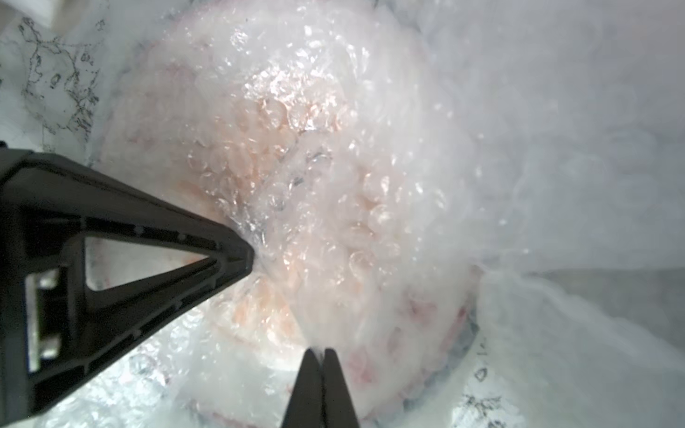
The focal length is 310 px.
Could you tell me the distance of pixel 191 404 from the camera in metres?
0.15

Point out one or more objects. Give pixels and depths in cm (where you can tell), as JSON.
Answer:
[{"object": "dinner plate", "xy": [273, 138], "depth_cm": 13.5}, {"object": "bubble wrap", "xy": [515, 114]}]

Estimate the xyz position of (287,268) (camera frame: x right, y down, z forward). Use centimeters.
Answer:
(-2.5, 2.2, 13.9)

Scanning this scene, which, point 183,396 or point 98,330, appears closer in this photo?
point 98,330

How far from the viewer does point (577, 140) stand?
0.12m

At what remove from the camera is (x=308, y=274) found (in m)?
0.14

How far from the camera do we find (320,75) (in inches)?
5.05

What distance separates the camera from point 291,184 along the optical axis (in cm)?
13.3

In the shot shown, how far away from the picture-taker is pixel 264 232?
138 millimetres

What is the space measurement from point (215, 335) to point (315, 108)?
10.8 cm

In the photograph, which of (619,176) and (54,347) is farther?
(619,176)

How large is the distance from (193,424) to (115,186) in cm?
11.6

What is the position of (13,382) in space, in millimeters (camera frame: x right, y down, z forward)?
(-89, 42, 82)

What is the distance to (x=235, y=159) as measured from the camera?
0.14 m

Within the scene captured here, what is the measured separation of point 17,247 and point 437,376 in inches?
5.75

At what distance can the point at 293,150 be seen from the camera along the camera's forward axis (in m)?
0.13

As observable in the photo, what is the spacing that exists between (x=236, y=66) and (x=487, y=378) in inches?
6.38

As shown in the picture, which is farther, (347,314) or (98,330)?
(347,314)
